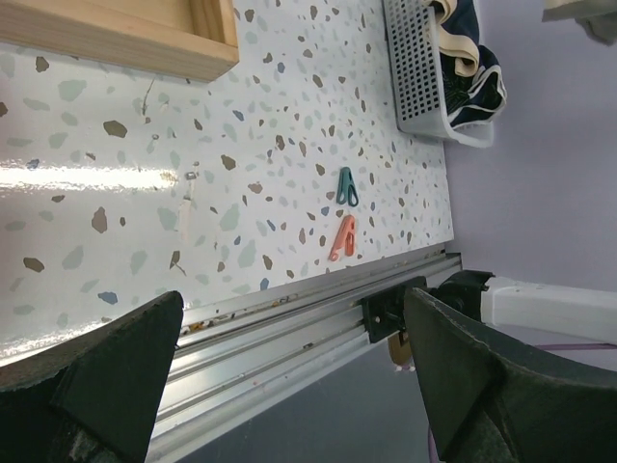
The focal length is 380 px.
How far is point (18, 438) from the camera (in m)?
0.064
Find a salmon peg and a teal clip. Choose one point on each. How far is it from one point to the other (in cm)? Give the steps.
Salmon peg: at (345, 236), depth ~ 53.3 cm
Teal clip: at (345, 195), depth ~ 54.0 cm
Gap across the image ~ 5.9 cm
Depth gap = 54.0 - 53.3 = 0.7 cm
Straight-line distance = sqrt(gap across the image**2 + depth gap**2) = sqrt(5.9**2 + 0.7**2) = 5.9 cm
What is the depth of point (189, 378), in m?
0.349
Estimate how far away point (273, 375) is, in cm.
42.3
